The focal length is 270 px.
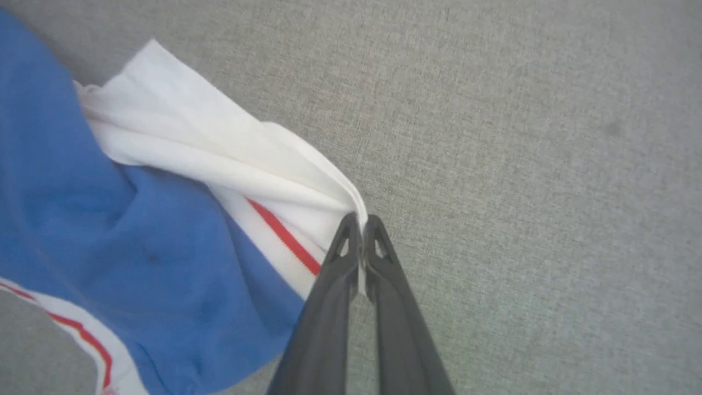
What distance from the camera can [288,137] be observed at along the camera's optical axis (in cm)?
13.9

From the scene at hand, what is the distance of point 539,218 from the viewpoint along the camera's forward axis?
0.421ft

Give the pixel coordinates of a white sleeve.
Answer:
[219, 153]

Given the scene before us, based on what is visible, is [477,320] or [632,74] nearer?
[477,320]

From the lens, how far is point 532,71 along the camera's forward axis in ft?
0.492

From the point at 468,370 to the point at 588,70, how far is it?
0.175 m

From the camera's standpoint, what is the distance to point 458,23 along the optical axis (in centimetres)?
15.8

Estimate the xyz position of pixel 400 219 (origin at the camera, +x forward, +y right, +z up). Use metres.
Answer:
(0.127, 0.023, -0.011)

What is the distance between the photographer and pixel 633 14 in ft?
0.535

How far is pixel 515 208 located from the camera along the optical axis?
0.129m

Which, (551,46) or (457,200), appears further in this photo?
(551,46)

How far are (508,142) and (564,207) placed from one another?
4.1cm

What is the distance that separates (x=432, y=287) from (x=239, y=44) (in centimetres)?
16.1

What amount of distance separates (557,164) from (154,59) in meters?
0.219

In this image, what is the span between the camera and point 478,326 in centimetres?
11.6

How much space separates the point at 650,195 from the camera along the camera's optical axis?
0.437ft

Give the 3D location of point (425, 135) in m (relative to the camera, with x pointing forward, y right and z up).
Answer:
(0.138, 0.038, 0.031)
